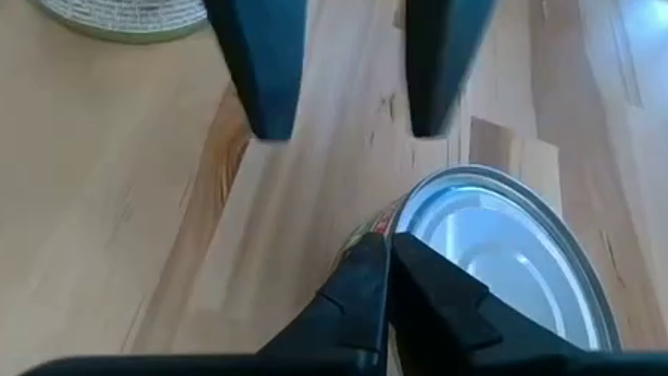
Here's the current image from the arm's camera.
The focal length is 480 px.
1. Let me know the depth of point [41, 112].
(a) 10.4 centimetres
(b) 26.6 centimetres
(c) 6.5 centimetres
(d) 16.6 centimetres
d
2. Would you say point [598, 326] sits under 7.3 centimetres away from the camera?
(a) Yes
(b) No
b
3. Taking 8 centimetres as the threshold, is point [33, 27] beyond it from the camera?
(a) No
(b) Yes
b
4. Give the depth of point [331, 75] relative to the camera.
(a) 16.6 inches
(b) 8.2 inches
b
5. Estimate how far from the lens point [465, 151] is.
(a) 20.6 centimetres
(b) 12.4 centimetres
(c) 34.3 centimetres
a
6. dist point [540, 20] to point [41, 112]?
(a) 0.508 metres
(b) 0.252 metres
b
